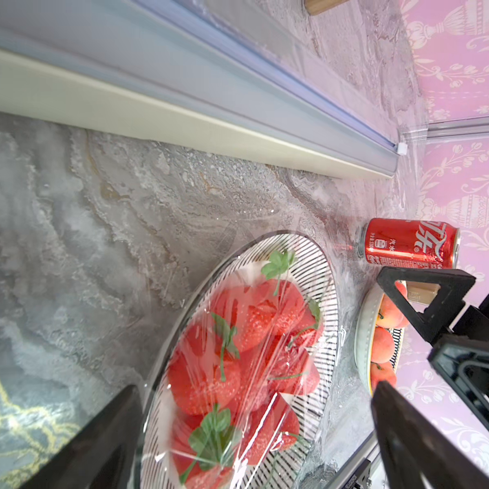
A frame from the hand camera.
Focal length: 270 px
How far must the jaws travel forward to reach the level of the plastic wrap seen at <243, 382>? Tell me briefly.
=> Still 0.046 m.
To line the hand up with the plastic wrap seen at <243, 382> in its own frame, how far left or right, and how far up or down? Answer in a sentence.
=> The gripper should go 0.009 m left and 0.055 m down.
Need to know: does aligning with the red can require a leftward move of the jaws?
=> nope
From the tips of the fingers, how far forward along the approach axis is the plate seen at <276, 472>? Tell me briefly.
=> 0.049 m ahead.
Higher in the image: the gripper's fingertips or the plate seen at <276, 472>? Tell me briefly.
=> In the image, the gripper's fingertips appear higher than the plate seen at <276, 472>.
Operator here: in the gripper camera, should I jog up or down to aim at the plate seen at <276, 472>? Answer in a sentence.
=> The gripper should go down.
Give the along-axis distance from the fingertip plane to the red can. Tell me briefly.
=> About 0.266 m.
